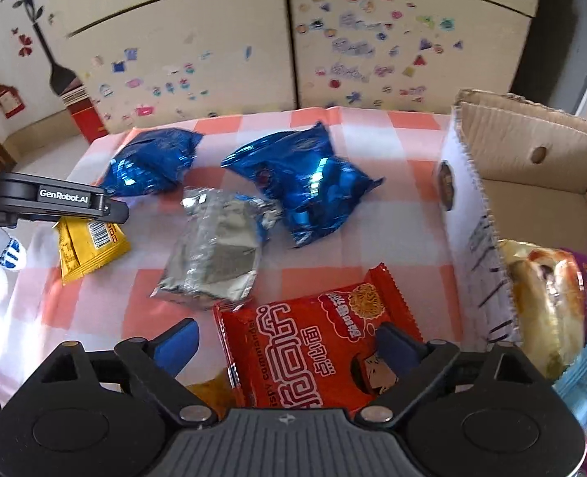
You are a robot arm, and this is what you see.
Prompt: Where along the depth axis is point <470, 148>, counting from the camera? Use centimeters.
Response: 19.8 cm.

Prompt: distance from camera to point <494, 102>? Use centimeters.
Response: 16.6 cm.

Prompt: Range to point <508, 363>? Use centimeters.
Response: 7.0 cm.

Prompt: How much is the distance from point <470, 148> to point <197, 318>? Use centimeters.
Response: 23.0 cm.

Prompt: Looking at this photo, what's the depth of point <235, 200>? Use centimeters.
Response: 20.1 cm.

